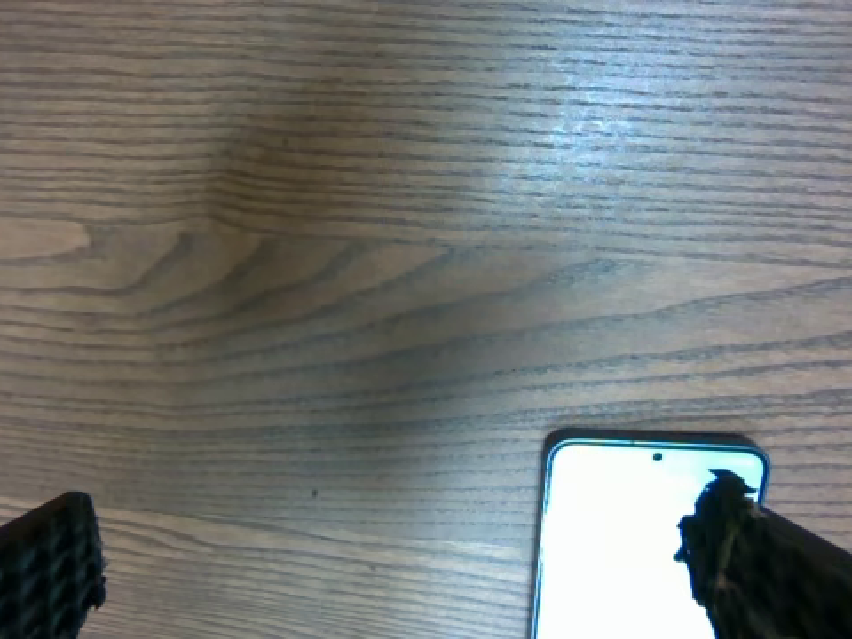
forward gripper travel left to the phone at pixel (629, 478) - 9.4 centimetres
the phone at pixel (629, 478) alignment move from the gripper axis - 9.3 centimetres to the right, 7.3 centimetres down
